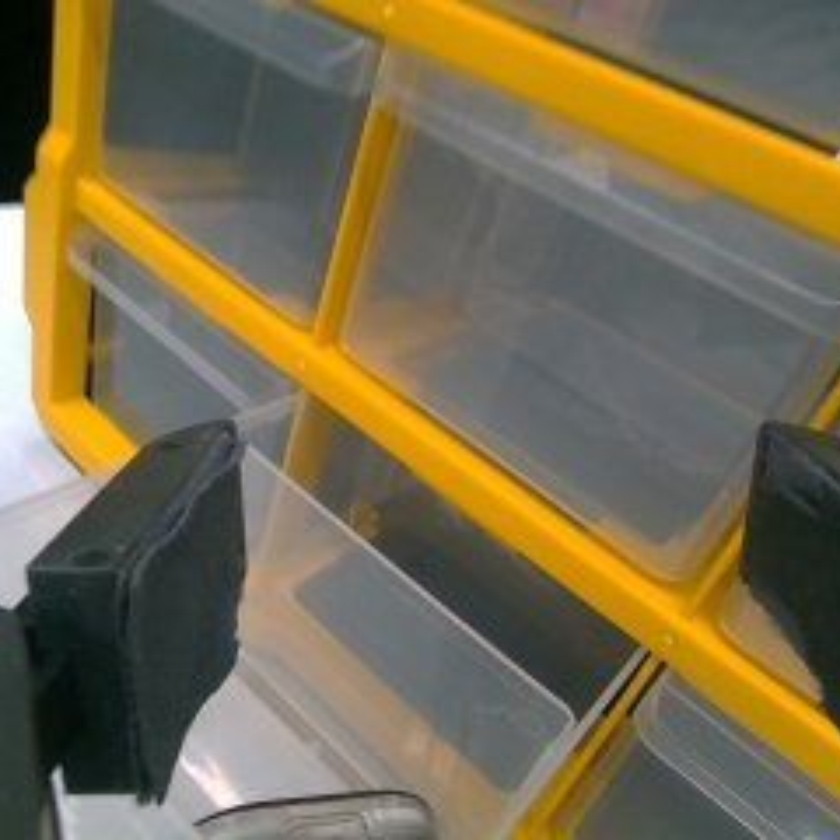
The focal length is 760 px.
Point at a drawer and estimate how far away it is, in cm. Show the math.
Pixel: (603, 316)
Endpoints: (504, 459), (645, 162)
Apparent span = √((645 - 504)² + (459 - 162)²) = 329 px
Physical span ≈ 7.7 cm
Depth = focal length × physical span / apparent span = 760 × 7.7 / 329 = 17.8 cm
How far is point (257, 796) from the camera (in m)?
0.223
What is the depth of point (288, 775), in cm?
22.7
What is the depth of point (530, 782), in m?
0.159
